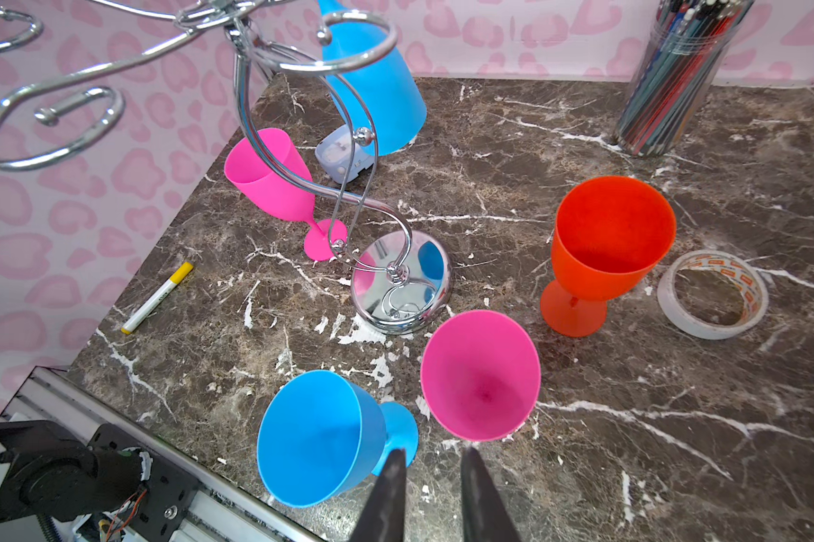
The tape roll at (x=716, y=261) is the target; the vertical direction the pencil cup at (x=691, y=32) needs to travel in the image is down.
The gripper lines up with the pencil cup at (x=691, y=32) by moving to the right.
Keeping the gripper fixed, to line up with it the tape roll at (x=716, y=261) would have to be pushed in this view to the left.
